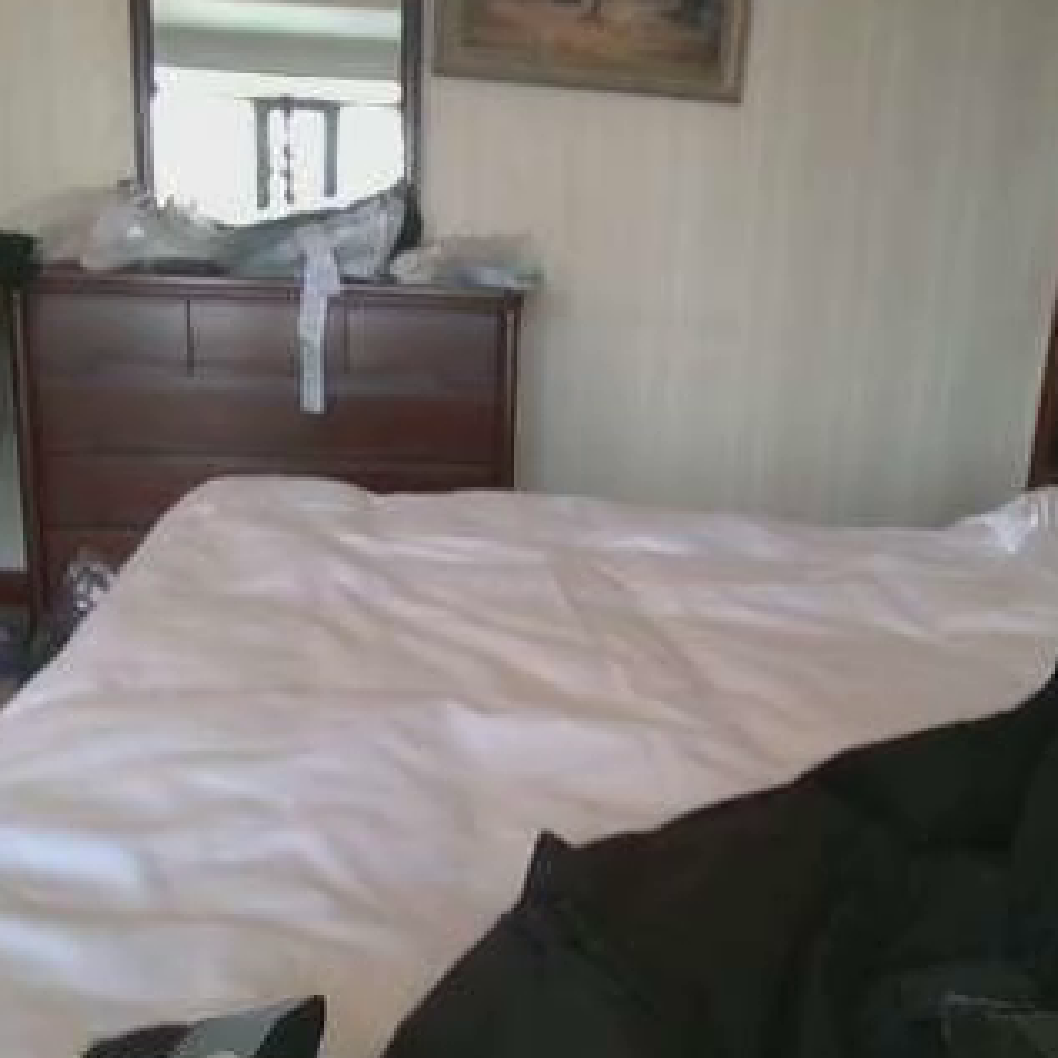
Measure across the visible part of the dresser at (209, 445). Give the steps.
Physical size ~ 114.3 cm
Edges: (21, 437), (511, 458)
Size in the image = sqrt((511 - 21)**2 + (458 - 437)**2) = 490 px
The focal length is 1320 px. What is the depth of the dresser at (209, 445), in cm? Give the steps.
Depth = focal length * physical size / size in the image = 1320 * 114.3 / 490 = 307.9 cm
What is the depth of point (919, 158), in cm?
352.6
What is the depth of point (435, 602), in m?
1.212
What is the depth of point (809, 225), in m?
3.544
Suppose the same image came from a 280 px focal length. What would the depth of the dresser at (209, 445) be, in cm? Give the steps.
Depth = focal length * physical size / size in the image = 280 * 114.3 / 490 = 65.3 cm
